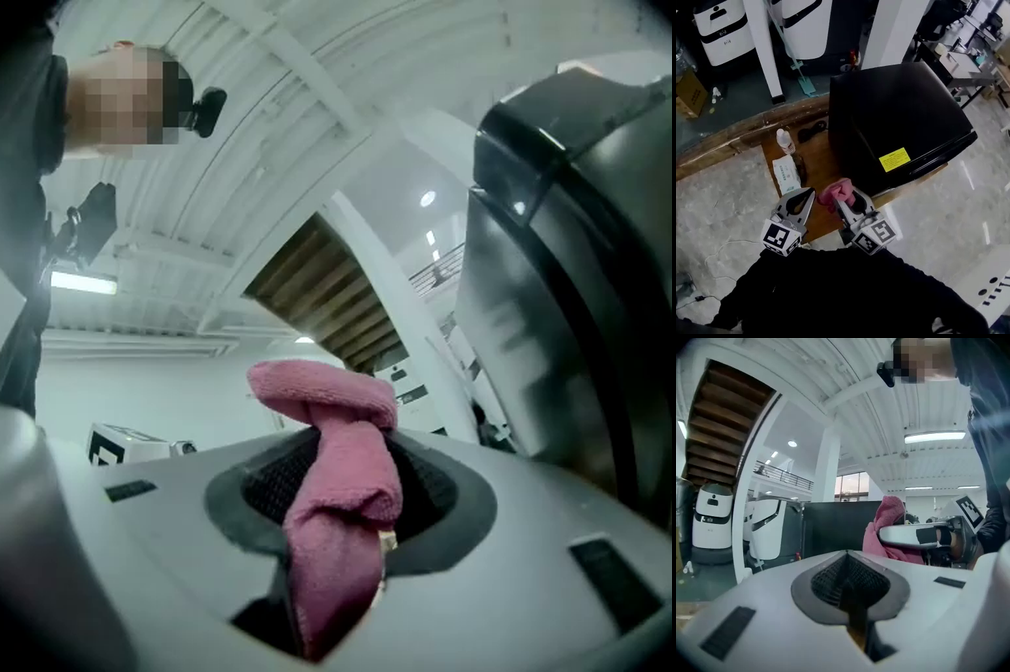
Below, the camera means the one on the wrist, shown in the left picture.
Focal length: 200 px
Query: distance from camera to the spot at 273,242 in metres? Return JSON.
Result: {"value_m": 1.75}
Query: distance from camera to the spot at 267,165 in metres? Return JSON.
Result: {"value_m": 1.28}
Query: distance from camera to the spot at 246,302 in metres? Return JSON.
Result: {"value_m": 2.42}
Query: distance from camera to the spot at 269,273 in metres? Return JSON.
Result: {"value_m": 2.22}
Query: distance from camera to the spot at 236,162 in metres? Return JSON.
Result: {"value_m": 1.15}
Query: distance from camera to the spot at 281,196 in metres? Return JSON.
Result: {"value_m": 1.51}
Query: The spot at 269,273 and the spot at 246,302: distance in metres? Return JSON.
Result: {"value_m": 0.52}
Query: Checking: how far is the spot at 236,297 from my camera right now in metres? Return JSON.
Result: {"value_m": 2.23}
